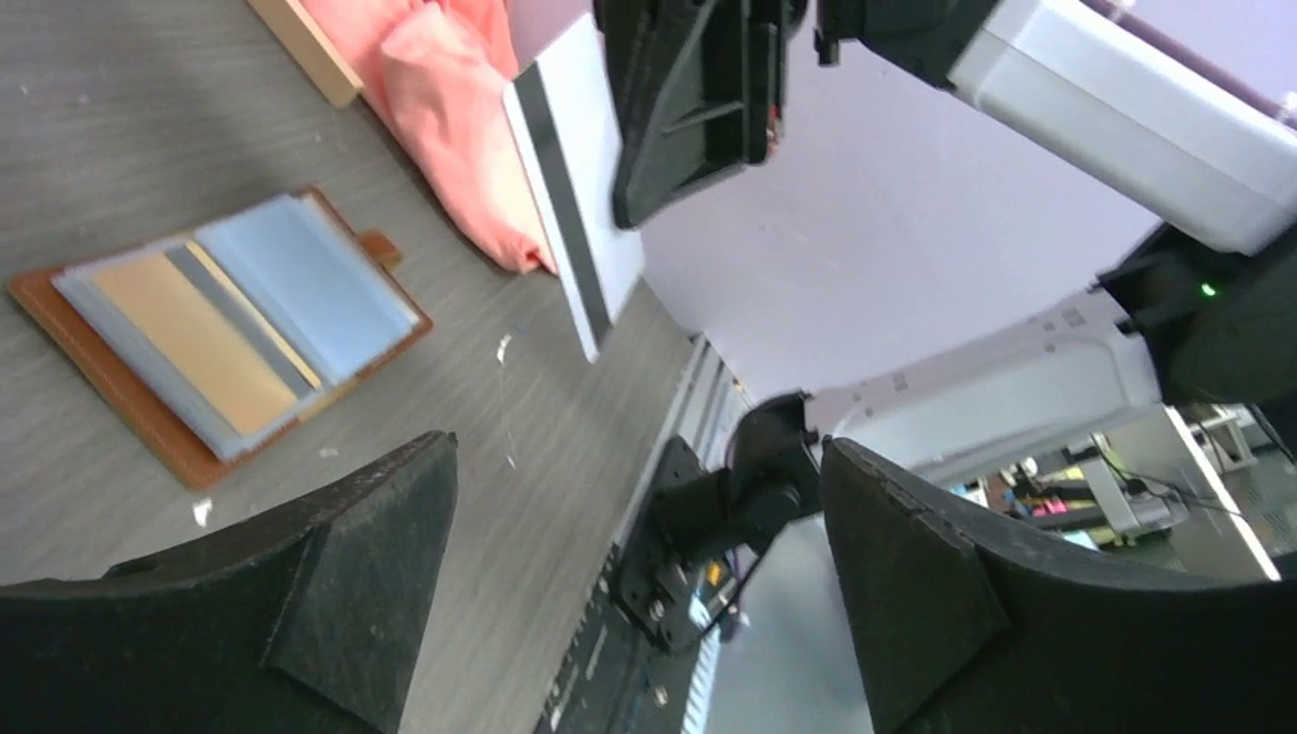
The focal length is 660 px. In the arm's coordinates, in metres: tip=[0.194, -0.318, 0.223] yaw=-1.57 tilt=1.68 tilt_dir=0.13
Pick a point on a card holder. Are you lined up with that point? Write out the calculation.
Card holder: at (196, 465)
Going straight down, the gripper lands at: (206, 702)
Error right in the picture ≈ -0.047 m
Error up in the picture ≈ 0.077 m
Picture right, in the arm's axes = (cos(yaw), sin(yaw)) = (cos(-1.57), sin(-1.57)) = (0.001, -1.000)
Picture up, in the arm's axes = (-sin(yaw), cos(yaw)) = (1.000, 0.001)
Move = error right * picture right + error up * picture up = -0.047 * (0.001, -1.000) + 0.077 * (1.000, 0.001) = (0.077, 0.047) m
Target = tip + move = (0.194, -0.318) + (0.077, 0.047) = (0.271, -0.271) m
Length of the move = sqrt(0.077^2 + 0.047^2) = 0.090 m
Lined up (within 0.02 m)? 0.090 >= 0.02, so no
